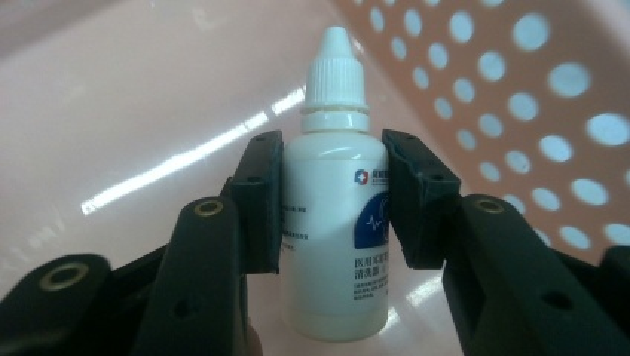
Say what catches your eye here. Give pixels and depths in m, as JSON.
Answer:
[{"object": "bottle", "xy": [335, 215], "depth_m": 0.075}]

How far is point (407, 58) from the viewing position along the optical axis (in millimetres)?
128

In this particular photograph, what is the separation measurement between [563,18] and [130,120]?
0.508 feet

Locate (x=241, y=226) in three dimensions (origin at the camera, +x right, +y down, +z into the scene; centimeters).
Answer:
(-1.7, 1.1, 7.6)

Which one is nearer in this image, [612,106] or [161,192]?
[612,106]

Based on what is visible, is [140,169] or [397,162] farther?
[140,169]

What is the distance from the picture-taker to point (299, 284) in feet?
0.267

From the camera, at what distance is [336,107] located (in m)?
0.081

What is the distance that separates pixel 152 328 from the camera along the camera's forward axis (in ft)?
0.148

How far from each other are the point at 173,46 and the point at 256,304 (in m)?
0.121

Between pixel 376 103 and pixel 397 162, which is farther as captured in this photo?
pixel 376 103

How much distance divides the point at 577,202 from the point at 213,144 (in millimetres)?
134

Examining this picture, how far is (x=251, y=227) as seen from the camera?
77 millimetres

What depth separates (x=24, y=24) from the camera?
0.145m

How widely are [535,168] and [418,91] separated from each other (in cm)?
5.3

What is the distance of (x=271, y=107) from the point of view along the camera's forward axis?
145 mm

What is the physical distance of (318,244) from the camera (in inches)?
3.03

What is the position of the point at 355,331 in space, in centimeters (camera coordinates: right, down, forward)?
(1.0, 3.7, 7.8)
